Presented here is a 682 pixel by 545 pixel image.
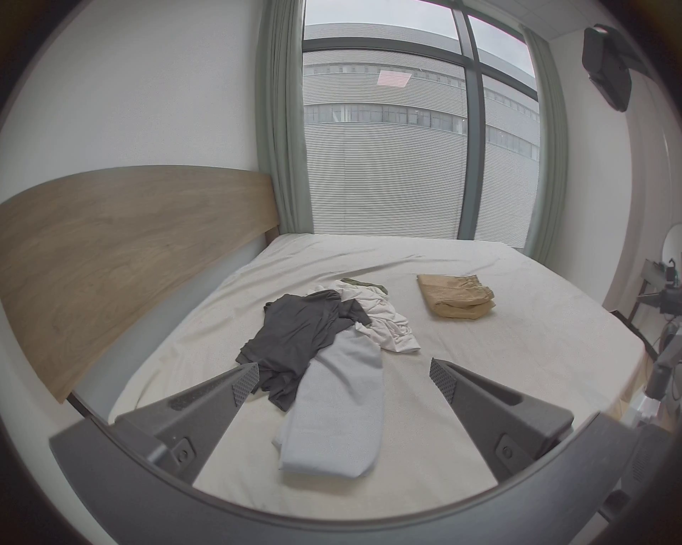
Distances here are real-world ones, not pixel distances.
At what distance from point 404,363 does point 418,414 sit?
4.95 inches

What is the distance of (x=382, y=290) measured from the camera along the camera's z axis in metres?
0.623

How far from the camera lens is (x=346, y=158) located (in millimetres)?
1268

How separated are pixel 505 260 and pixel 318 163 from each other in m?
1.490

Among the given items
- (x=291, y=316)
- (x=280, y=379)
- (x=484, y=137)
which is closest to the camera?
(x=280, y=379)

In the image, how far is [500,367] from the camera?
328 mm

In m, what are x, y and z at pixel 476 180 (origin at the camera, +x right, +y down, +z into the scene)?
(1.099, -0.750, 1.180)

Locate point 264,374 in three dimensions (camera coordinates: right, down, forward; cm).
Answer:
(-14.7, 19.4, 31.3)

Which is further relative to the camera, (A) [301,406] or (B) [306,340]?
(B) [306,340]

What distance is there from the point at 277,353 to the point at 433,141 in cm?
170.9

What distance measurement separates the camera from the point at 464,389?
0.060 meters

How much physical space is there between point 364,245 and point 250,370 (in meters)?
1.097

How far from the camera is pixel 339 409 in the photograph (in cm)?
27.2

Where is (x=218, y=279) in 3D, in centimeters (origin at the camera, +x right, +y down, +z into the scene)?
(-51.5, 2.8, 69.7)

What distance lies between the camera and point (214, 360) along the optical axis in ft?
1.174

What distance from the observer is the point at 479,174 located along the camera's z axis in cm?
114.6

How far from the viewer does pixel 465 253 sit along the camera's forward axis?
1020 mm

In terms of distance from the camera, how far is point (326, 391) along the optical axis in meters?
0.299

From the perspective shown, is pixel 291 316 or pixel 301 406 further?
pixel 291 316

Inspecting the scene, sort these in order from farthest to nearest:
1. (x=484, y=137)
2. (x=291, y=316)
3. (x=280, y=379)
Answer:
1. (x=484, y=137)
2. (x=291, y=316)
3. (x=280, y=379)

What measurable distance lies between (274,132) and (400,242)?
1175 millimetres

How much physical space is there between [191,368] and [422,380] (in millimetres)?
517
